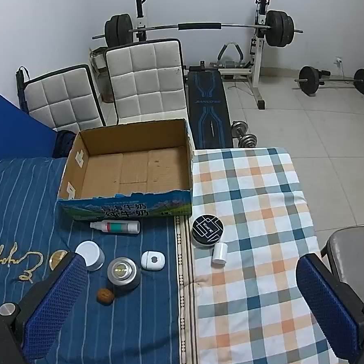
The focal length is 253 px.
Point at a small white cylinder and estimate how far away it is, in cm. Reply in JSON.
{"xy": [219, 253], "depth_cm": 55.3}
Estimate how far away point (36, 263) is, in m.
0.560
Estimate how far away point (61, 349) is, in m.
0.427
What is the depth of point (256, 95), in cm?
211.1
